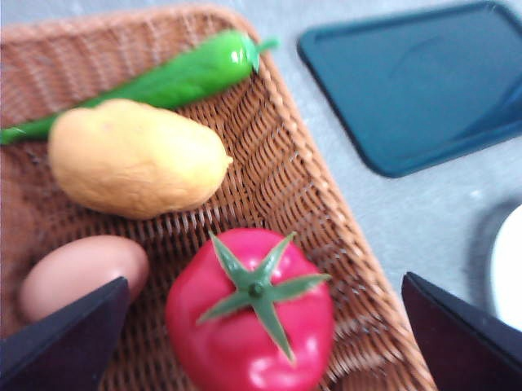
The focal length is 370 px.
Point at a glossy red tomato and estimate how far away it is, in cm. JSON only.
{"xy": [250, 318], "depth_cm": 15.1}
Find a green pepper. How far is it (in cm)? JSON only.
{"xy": [164, 82], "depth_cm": 23.8}
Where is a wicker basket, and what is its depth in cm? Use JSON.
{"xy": [294, 178], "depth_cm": 22.1}
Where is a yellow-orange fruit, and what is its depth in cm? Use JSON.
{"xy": [134, 159], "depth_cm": 19.0}
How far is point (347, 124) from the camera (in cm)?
30.6
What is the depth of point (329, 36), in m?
0.35
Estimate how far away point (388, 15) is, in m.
0.38
